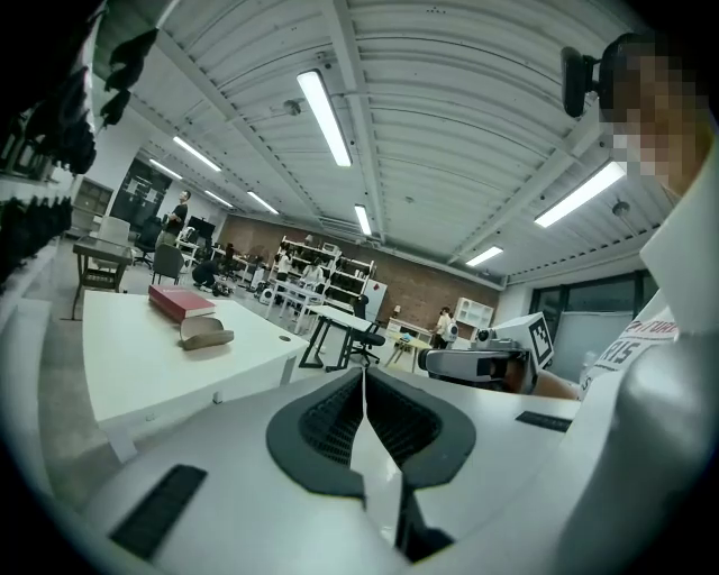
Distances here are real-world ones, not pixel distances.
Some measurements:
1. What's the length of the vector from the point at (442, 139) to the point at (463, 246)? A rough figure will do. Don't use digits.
Eight feet
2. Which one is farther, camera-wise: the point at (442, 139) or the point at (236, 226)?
The point at (236, 226)
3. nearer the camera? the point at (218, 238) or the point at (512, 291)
The point at (512, 291)
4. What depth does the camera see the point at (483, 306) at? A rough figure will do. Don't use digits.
Fourteen feet
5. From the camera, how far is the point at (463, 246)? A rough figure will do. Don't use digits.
Eleven feet
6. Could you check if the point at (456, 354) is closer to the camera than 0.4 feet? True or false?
False
